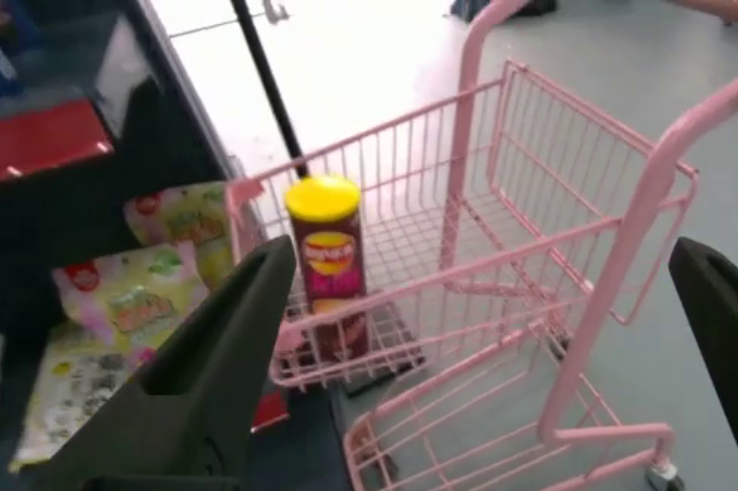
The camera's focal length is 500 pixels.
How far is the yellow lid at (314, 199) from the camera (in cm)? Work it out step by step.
Physical size: about 6.9 cm
Edge pixels: (285, 199), (360, 199)
Size in the image = 360 - 285 = 75 px
Distance from the camera = focal length * physical size / size in the image = 500 * 6.9 / 75 = 46.0 cm
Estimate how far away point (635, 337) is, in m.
1.29
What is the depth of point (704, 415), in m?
1.12
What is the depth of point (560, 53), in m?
2.75
